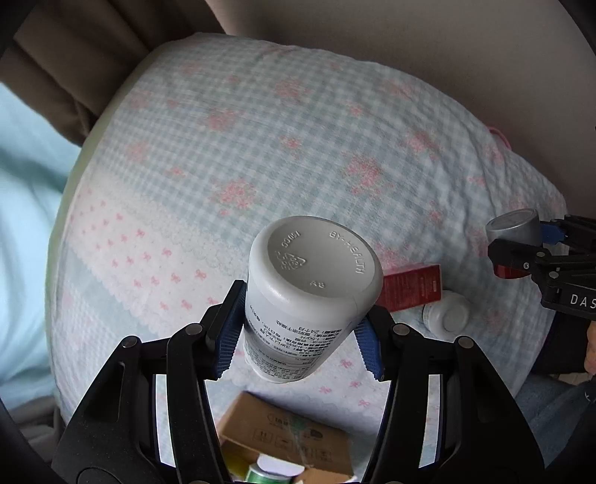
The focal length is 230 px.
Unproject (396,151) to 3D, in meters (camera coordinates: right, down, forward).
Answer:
(0.125, -0.098, 0.263)

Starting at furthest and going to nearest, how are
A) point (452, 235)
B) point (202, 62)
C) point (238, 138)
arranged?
point (202, 62)
point (238, 138)
point (452, 235)

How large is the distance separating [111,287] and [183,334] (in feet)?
1.128

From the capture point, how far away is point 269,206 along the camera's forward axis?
0.888ft

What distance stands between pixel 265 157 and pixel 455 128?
10.99 inches

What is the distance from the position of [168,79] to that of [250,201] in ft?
1.009

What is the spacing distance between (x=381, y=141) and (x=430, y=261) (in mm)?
163

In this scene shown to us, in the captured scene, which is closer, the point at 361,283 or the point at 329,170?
the point at 361,283

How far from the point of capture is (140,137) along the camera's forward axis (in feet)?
0.981

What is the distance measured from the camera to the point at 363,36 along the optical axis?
0.352 m

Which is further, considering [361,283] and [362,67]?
[362,67]

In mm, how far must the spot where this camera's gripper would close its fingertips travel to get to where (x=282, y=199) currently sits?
157

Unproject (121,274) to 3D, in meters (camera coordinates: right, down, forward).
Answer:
(-0.280, 0.073, 0.279)

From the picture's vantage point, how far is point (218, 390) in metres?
0.252

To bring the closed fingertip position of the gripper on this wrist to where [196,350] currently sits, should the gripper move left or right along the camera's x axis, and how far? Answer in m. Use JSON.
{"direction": "left", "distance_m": 0.036}

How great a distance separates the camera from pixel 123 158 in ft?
0.979

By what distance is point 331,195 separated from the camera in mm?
266

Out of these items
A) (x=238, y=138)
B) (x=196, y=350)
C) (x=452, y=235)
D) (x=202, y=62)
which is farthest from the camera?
(x=202, y=62)

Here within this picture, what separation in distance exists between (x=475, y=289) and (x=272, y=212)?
0.939 feet

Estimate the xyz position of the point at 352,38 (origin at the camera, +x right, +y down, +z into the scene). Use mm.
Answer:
(122, -423, 372)

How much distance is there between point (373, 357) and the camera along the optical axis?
2.84 inches

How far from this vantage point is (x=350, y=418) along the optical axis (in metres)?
0.234

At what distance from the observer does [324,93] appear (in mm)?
282

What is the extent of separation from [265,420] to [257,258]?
260mm

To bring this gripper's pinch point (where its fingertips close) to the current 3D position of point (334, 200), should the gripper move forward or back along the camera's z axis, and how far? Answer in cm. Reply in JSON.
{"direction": "forward", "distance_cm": 13.4}

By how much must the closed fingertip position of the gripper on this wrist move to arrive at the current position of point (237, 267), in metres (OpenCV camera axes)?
(-0.073, 0.012, 0.137)

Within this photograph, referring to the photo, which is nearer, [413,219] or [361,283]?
[361,283]
